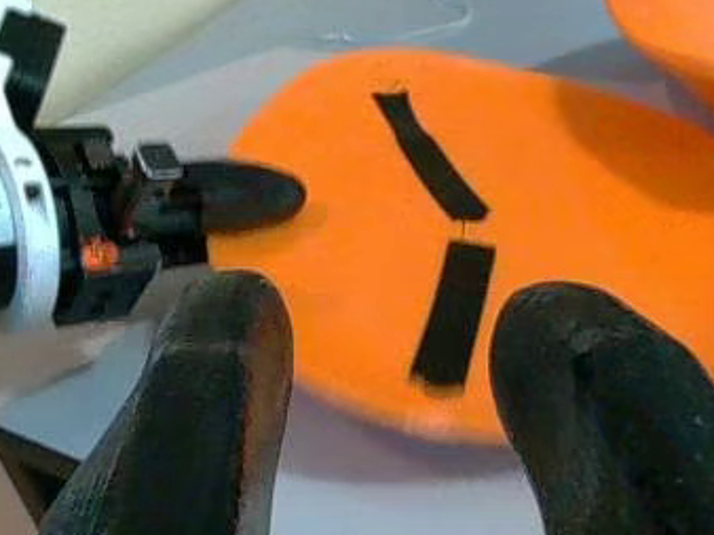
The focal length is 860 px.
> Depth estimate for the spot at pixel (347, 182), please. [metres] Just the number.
0.344
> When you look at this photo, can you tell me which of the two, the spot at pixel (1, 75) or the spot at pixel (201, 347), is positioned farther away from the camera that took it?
spot at pixel (1, 75)
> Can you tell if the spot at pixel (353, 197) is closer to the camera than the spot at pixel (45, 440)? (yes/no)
No
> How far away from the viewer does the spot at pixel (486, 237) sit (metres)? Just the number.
0.327
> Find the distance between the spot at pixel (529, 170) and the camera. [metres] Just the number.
0.360
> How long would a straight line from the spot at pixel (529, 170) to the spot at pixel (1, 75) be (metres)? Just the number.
0.208
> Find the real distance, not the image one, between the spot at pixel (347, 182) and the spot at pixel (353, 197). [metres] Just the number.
0.009
